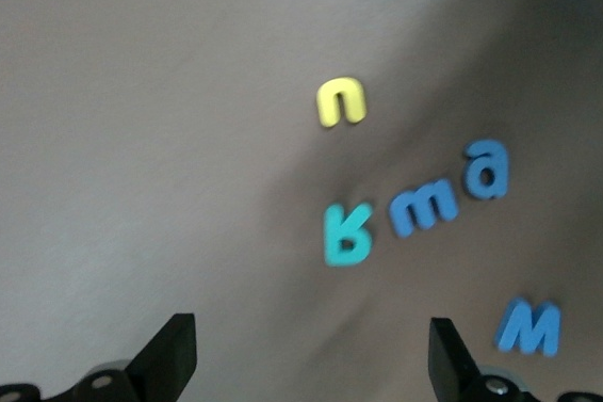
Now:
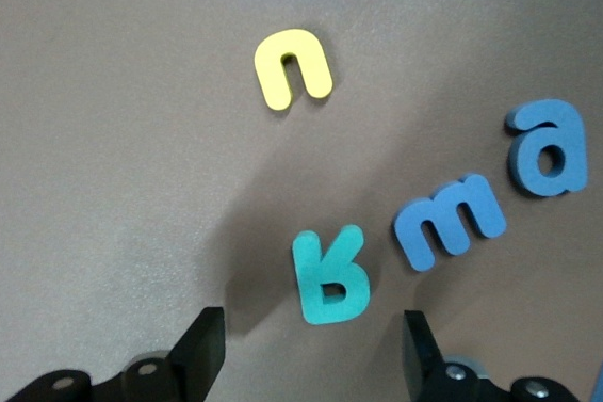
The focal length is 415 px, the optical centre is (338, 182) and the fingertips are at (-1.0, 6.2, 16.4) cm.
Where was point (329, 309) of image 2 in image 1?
[342, 256]
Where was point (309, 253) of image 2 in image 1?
[335, 218]
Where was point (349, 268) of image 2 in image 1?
[359, 230]
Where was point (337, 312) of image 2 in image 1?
[347, 259]
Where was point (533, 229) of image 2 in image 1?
[472, 218]
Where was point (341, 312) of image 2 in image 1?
[350, 259]
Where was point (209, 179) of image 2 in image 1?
[277, 162]
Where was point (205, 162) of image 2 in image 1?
[276, 151]
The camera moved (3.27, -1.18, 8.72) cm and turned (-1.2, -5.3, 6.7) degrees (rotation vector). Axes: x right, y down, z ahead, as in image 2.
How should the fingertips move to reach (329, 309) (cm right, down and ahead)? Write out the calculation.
Match in image 1: (342, 256)
Lens distortion: small
With the camera's turn undone = (342, 256) rotated by (1.2, 5.3, -6.7) degrees = (389, 244)
Disparity in y = 244 − 309 = -65 px
Pixels from centre = 244 − 182 = 62 px
Depth = (focal length × move down − pixels from centre × move ahead) ÷ disparity = (415 × (-1.18) − 62 × 8.72) ÷ (-65) = (-489.7 − 540.64) ÷ (-65) = -1030.34 ÷ (-65) = 15.9 cm
Right of the camera = (x − centre x) × depth ÷ focal length = (329 − 338) × 15.9 ÷ 415 = -0.3 cm
Down from the camera = (y − centre y) × depth ÷ focal length = (309 − 182) × 15.9 ÷ 415 = 4.9 cm
From the fingertips = (right, down, depth) − fingertips = (-0.3, 4.9, 15.9) − (-1.0, 6.2, 16.4) = (0.7, -1.3, -0.5) cm
If I closed now, would that point be between the fingertips? maybe
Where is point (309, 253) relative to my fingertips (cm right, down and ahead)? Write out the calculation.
Match in image 1: (335, 218)
Lens distortion: small
With the camera's turn undone = (335, 218) rotated by (1.2, 5.3, -6.7) degrees = (377, 207)
Disparity in x = 377 − 309 = 68 px
Pixels from centre = 377 − 338 = 39 px
Depth = (focal length × move right − pixels from centre × move ahead) ÷ disparity = (415 × 3.27 − 39 × 8.72) ÷ 68 = (1357.05 − 340.08) ÷ 68 = 1016.97 ÷ 68 = 15.0 cm
Right of the camera = (x − centre x) × depth ÷ focal length = (309 − 338) × 15.0 ÷ 415 = -1.0 cm
Down from the camera = (y − centre y) × depth ÷ focal length = (253 − 182) × 15.0 ÷ 415 = 2.6 cm
From the fingertips = (right, down, depth) − fingertips = (-1.0, 2.6, 15.0) − (-1.0, 6.2, 16.4) = (0.0, -3.6, -1.4) cm
If I closed now, would that point be between the fingertips? no
